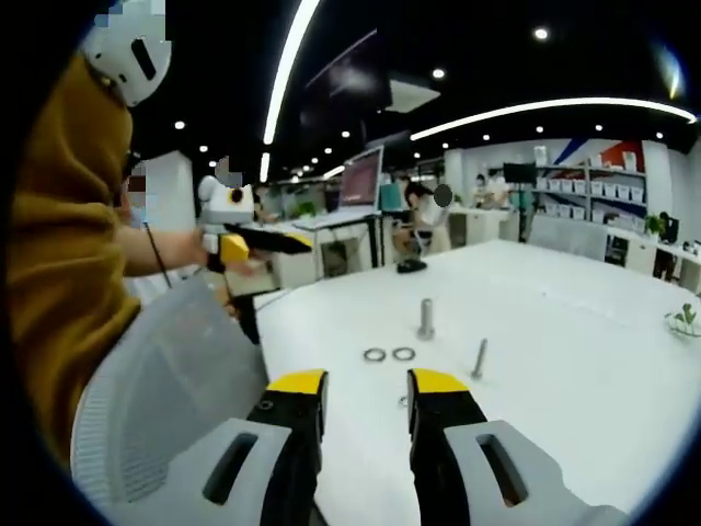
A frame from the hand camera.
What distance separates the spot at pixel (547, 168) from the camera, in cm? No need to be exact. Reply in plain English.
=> The estimated depth of the spot at pixel (547, 168) from the camera is 251cm.
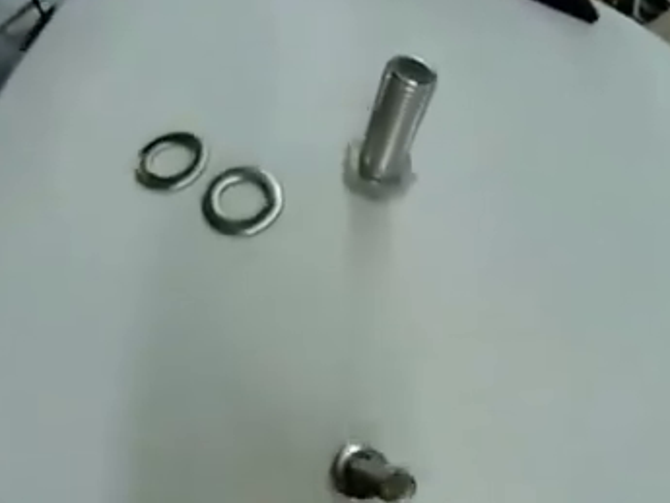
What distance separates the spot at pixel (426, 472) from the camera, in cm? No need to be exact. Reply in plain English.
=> The estimated depth of the spot at pixel (426, 472) from the camera is 13cm.
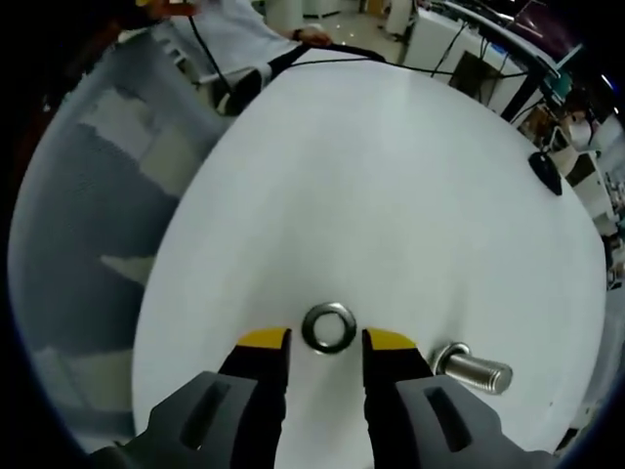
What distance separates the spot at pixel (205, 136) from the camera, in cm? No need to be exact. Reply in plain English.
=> The estimated depth of the spot at pixel (205, 136) from the camera is 18cm.
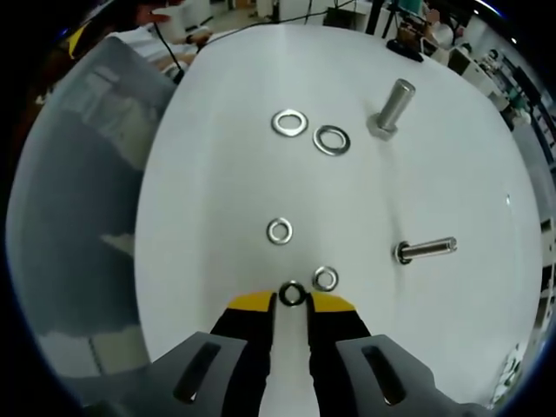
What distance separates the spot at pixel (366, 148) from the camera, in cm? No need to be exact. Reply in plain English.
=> The estimated depth of the spot at pixel (366, 148) from the camera is 15cm.
